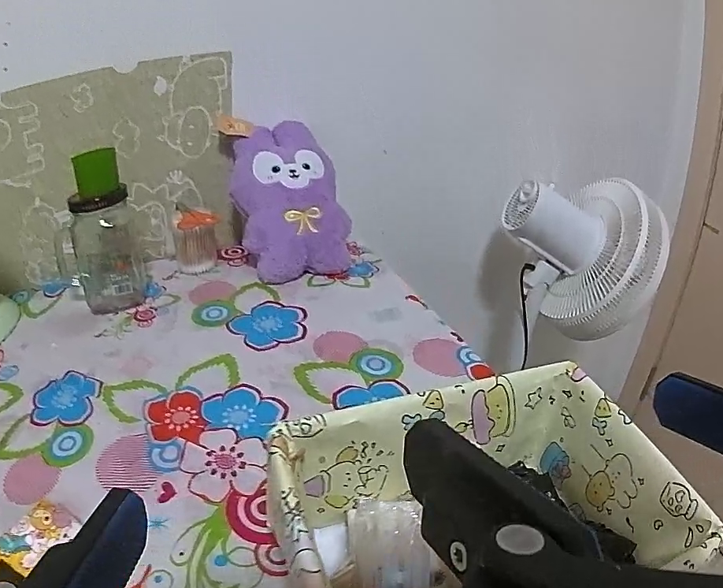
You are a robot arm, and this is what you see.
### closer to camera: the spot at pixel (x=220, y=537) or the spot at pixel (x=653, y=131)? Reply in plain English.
Looks like the spot at pixel (x=220, y=537).

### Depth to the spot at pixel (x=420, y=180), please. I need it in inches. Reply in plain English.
The camera is 30.3 in from the spot at pixel (x=420, y=180).

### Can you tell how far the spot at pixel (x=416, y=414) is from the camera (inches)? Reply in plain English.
9.8 in or so.

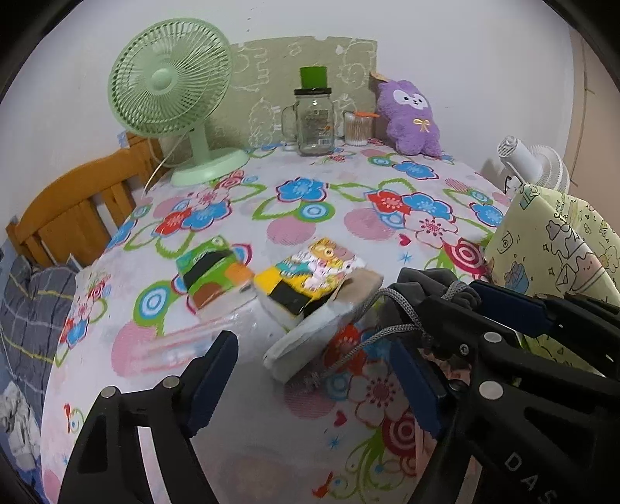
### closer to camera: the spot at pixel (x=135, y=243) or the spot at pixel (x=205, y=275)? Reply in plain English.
Looks like the spot at pixel (x=205, y=275).

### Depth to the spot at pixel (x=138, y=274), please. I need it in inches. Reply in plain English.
The camera is 8.6 in from the spot at pixel (x=138, y=274).

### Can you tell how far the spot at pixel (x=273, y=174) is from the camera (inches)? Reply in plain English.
14.6 in or so.

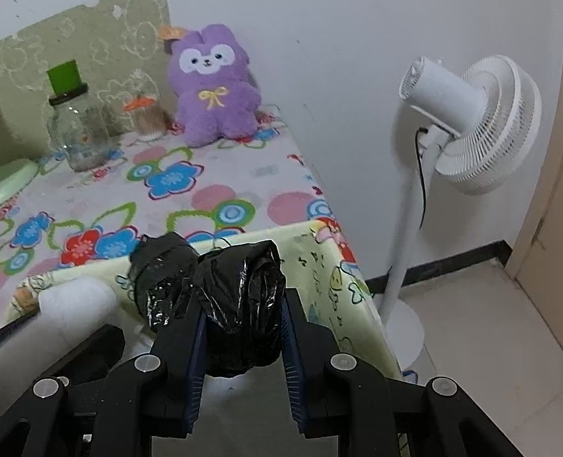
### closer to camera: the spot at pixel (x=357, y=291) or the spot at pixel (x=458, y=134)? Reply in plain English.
Looks like the spot at pixel (x=357, y=291).

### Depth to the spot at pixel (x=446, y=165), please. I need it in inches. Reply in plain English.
The camera is 22.8 in from the spot at pixel (x=446, y=165).

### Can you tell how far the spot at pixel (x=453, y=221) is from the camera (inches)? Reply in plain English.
38.3 in or so.

